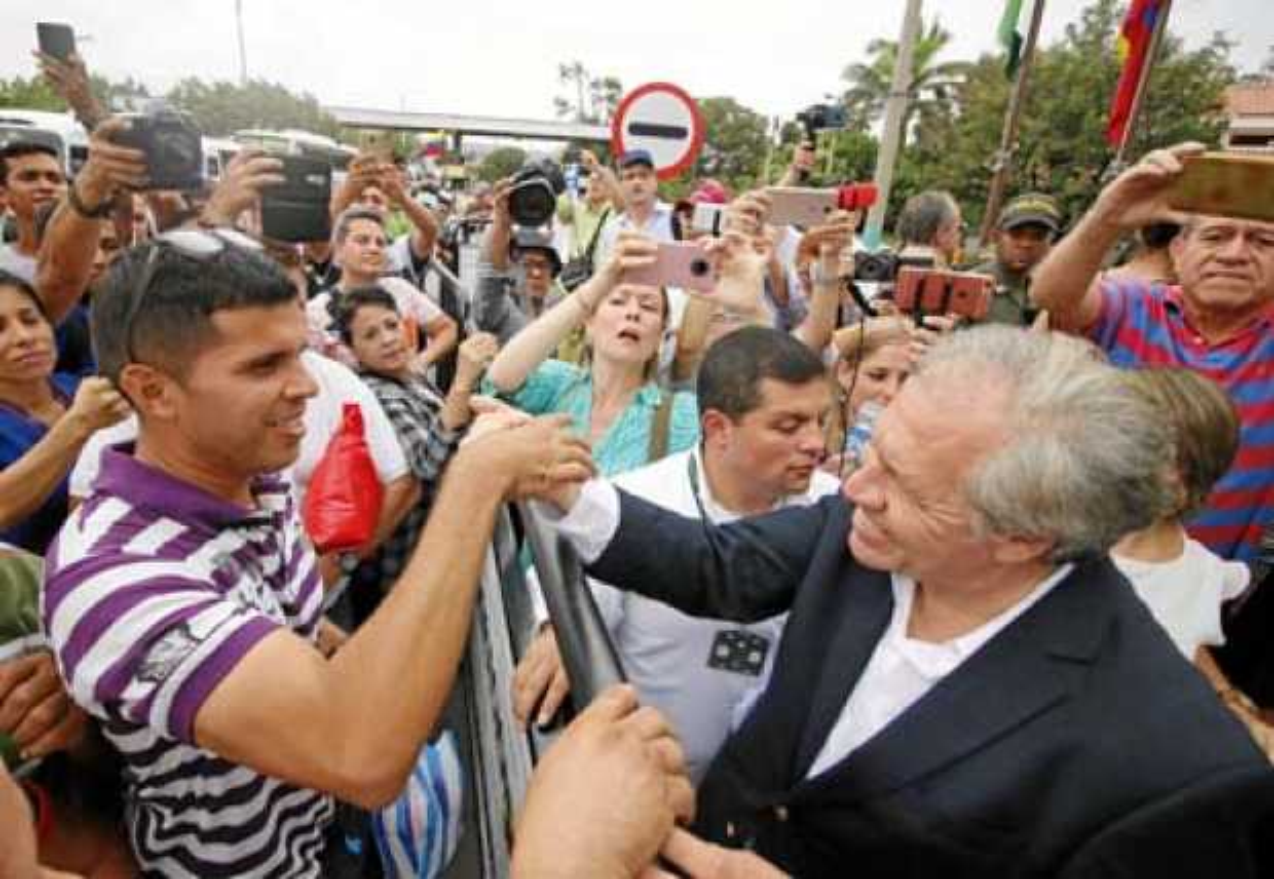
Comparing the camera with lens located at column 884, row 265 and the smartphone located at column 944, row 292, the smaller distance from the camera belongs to the smartphone.
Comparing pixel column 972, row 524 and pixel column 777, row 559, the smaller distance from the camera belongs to pixel column 972, row 524.
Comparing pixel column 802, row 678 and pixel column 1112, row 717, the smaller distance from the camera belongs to pixel column 1112, row 717.
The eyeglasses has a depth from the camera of 82.5 centimetres.
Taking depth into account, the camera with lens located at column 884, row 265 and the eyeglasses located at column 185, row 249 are 149.2 centimetres apart.
